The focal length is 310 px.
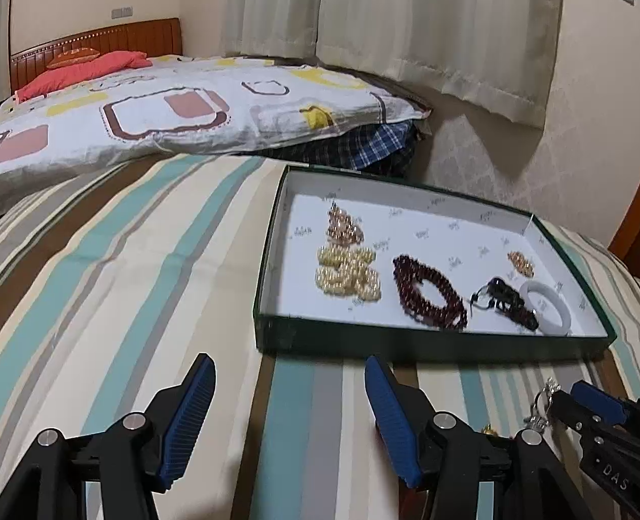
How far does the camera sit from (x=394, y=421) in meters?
0.083

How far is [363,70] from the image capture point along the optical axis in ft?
3.087

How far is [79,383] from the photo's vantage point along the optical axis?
0.136 metres

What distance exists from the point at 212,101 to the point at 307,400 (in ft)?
2.159

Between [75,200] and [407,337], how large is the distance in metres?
0.391

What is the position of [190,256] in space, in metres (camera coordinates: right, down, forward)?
(-0.105, -0.004, 0.240)

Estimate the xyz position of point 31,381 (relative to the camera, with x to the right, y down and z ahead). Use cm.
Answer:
(-18.5, 7.6, 12.4)

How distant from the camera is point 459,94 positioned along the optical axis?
0.797 metres

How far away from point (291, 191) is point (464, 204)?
0.680 feet

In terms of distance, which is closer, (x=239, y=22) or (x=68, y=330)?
(x=68, y=330)

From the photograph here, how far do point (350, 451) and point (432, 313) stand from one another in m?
0.116

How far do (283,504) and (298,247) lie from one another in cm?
19.9

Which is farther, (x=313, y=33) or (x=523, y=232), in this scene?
(x=313, y=33)

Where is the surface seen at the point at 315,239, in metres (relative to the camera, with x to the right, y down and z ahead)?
(-0.004, -0.018, 0.281)

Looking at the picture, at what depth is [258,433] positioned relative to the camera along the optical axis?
0.142 metres

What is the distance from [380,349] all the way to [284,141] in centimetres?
56.8

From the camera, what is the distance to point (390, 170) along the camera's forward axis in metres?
1.071

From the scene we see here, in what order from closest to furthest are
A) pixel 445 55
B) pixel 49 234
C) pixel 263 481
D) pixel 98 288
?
1. pixel 263 481
2. pixel 98 288
3. pixel 49 234
4. pixel 445 55

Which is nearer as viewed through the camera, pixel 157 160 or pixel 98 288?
pixel 98 288

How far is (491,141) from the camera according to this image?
0.814 m

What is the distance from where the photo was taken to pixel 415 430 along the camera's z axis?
0.237ft

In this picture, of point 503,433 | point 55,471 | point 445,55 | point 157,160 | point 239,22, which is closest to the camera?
point 55,471

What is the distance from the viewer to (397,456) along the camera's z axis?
0.242ft
